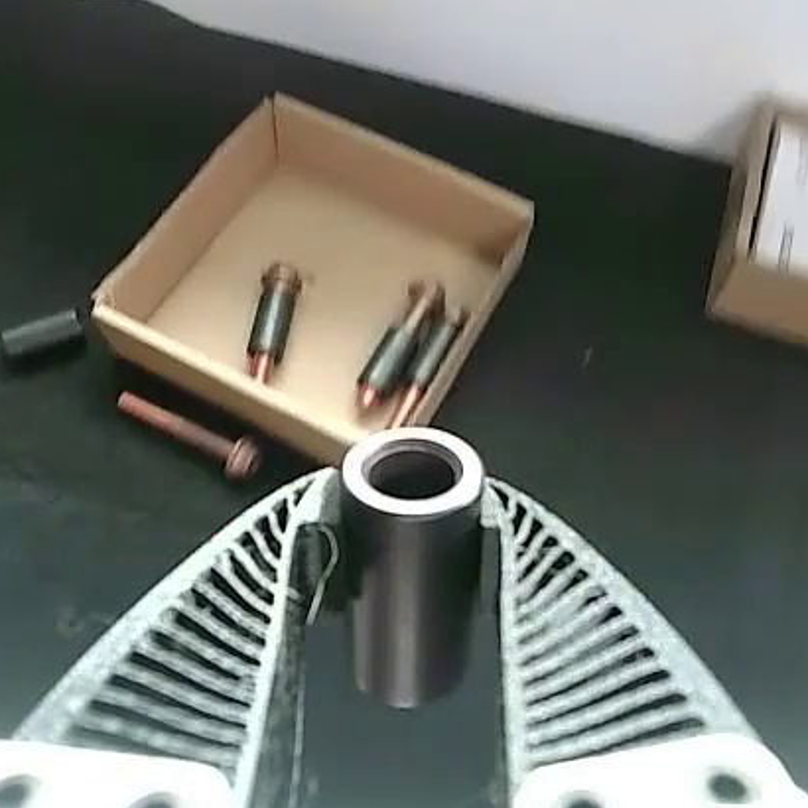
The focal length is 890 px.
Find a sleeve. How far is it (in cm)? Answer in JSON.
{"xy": [414, 592], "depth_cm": 12.4}
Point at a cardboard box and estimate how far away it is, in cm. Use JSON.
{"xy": [343, 247], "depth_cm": 48.5}
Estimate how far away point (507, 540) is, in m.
0.12
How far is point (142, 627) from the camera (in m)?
0.10
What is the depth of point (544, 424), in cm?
44.5
